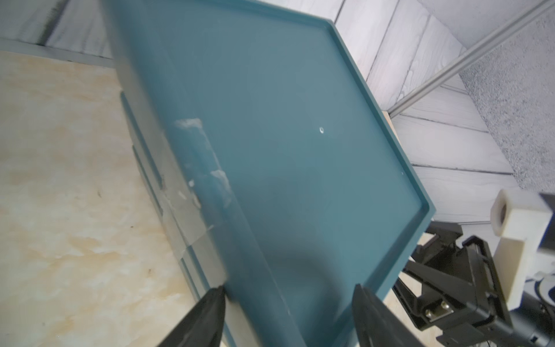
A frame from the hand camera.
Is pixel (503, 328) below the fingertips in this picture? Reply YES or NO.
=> YES
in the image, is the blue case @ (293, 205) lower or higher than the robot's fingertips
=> higher
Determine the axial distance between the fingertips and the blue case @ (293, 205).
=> 3.1 centimetres
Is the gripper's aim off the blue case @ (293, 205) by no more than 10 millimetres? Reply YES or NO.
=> NO
